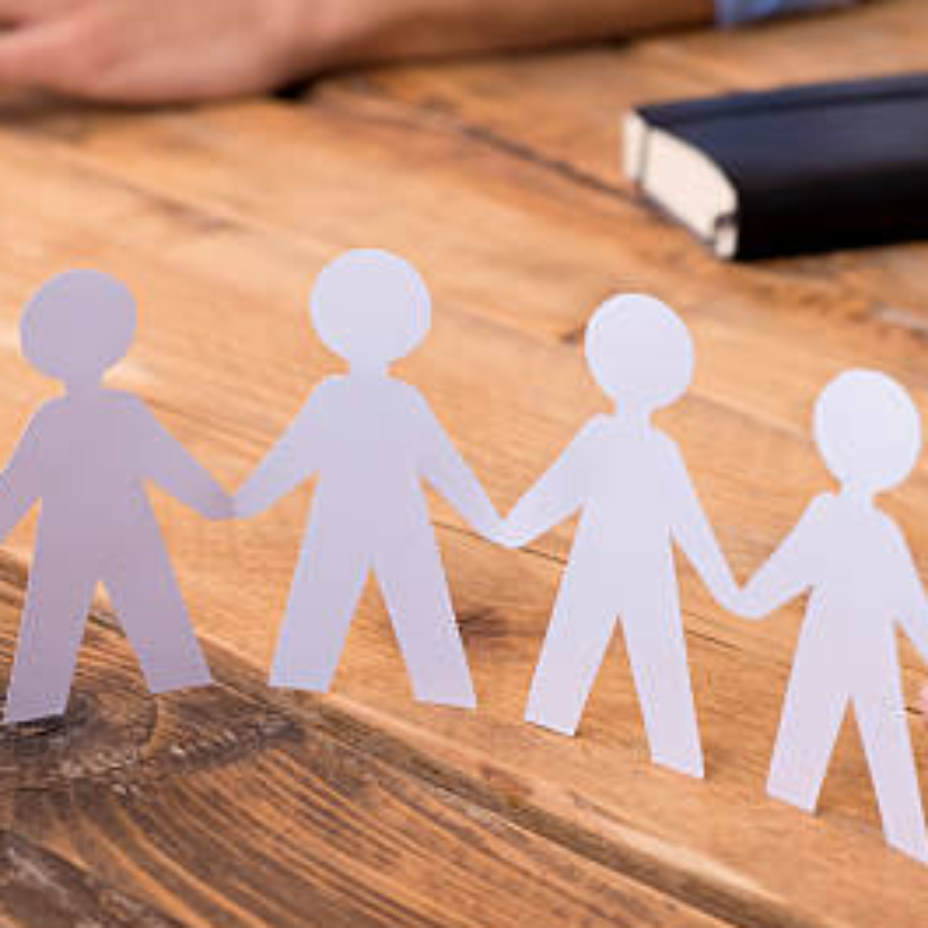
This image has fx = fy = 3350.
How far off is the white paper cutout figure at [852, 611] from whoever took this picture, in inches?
About 31.3 inches.
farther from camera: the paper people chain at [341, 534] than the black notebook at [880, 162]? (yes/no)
No.
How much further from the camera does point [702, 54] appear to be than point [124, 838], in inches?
About 16.4 inches.
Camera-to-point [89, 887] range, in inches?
About 30.4 inches.
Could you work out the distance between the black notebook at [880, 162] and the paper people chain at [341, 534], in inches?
About 12.1 inches.
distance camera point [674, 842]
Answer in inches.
About 31.2 inches.
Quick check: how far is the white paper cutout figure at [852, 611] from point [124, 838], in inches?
About 7.1 inches.
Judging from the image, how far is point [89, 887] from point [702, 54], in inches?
About 21.5 inches.
